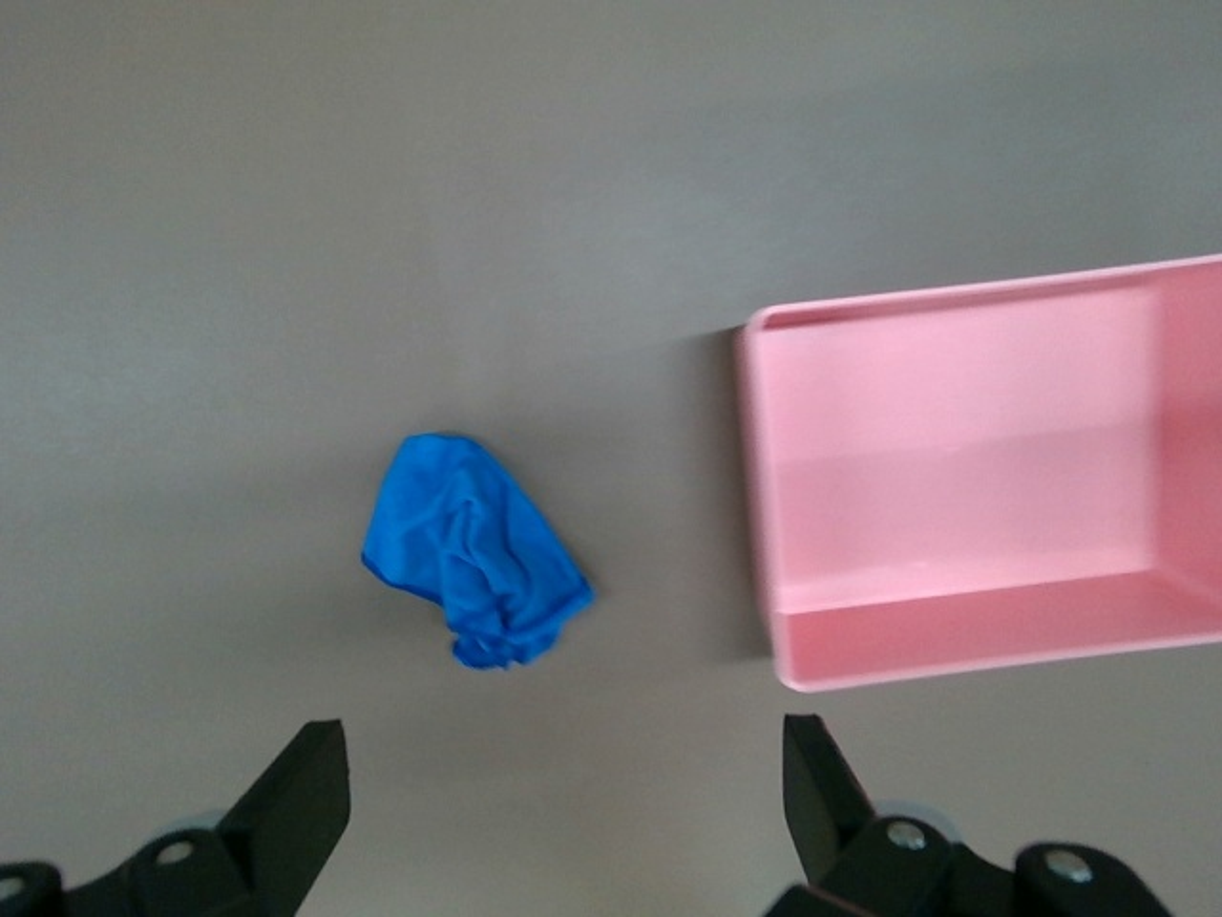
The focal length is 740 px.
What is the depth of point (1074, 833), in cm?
59.6
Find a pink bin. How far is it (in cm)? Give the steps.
Position in the image: (986, 463)
Endpoints: (974, 286), (1017, 663)
Size in pixels = √((1017 − 974)² + (663 − 286)²) = 379 px
Real size ≈ 24.9 cm
Depth = focal length × real size / size in pixels = 740 × 24.9 / 379 = 48.6 cm
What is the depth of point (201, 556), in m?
0.545
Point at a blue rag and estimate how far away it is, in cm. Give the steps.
Position in the image: (455, 535)
Endpoints: (390, 471), (554, 639)
Size in pixels = √((554 − 390)² + (639 − 471)²) = 235 px
Real size ≈ 17.1 cm
Depth = focal length × real size / size in pixels = 740 × 17.1 / 235 = 53.8 cm
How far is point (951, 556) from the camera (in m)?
0.550
